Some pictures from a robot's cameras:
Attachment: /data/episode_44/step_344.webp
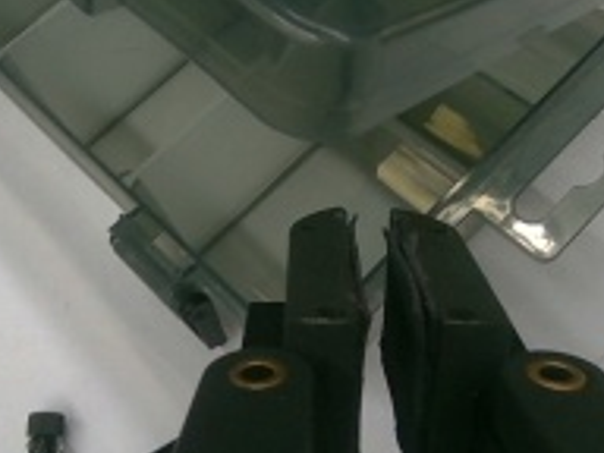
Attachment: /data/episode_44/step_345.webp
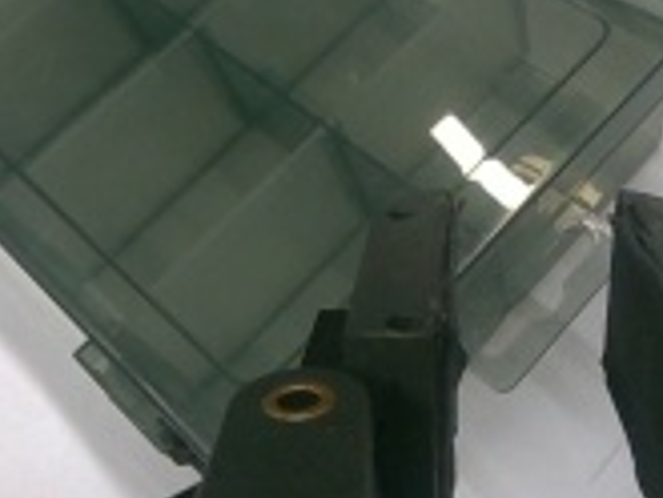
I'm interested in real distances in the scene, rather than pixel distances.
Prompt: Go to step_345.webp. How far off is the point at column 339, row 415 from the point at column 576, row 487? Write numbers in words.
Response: thirteen centimetres

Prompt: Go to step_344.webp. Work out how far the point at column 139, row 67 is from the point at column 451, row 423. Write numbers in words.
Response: fourteen centimetres

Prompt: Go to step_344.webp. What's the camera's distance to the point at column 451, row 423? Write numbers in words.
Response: eight centimetres

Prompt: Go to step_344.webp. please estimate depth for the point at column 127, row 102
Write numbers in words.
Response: nineteen centimetres

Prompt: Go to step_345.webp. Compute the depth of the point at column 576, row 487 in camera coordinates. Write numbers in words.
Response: eighteen centimetres

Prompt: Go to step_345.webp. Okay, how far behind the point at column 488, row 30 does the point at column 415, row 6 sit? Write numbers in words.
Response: four centimetres

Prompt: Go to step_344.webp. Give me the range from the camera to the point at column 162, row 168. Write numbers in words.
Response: fourteen centimetres

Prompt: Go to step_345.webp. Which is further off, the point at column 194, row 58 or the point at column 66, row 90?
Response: the point at column 66, row 90

